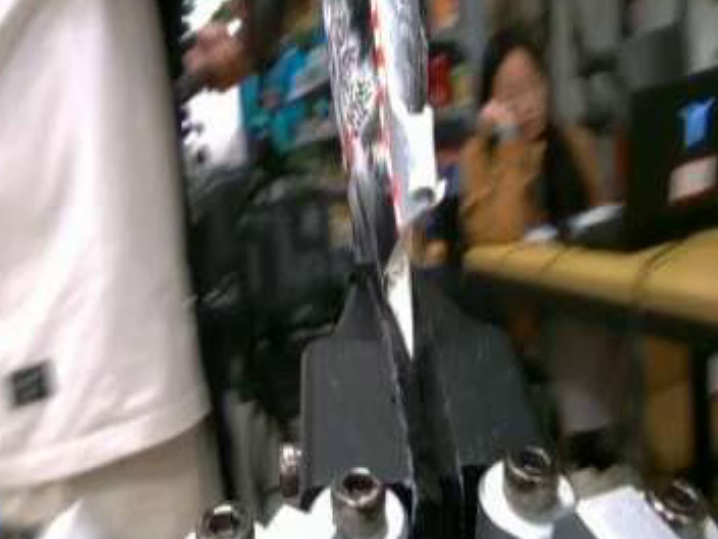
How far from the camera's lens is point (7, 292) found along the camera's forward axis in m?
0.68

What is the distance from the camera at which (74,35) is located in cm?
67.4

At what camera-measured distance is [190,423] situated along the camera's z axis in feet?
2.40

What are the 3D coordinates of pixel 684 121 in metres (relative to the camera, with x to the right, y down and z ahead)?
(0.670, -0.227, 1.409)

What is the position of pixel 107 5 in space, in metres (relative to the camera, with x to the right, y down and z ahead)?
(-0.263, -0.206, 0.684)

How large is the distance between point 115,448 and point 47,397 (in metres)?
0.08

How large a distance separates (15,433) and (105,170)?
233 millimetres

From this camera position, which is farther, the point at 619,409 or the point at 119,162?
the point at 619,409

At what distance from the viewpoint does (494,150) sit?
1.83 meters

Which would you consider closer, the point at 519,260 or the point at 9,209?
the point at 9,209

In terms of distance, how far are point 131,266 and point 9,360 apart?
5.86 inches

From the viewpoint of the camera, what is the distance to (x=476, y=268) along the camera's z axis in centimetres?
172.7

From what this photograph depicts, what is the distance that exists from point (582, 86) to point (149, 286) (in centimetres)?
315.8

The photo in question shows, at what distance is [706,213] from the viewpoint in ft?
4.88

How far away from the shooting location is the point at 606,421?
175.3 cm

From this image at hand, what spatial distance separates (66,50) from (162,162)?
12.9 centimetres

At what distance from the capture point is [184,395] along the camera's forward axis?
0.73m

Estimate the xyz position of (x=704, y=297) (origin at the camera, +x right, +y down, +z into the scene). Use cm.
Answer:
(55.5, 3.4, 109.0)

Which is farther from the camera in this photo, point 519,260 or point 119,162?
point 519,260

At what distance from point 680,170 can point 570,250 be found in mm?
260

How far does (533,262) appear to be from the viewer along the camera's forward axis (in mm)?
1541
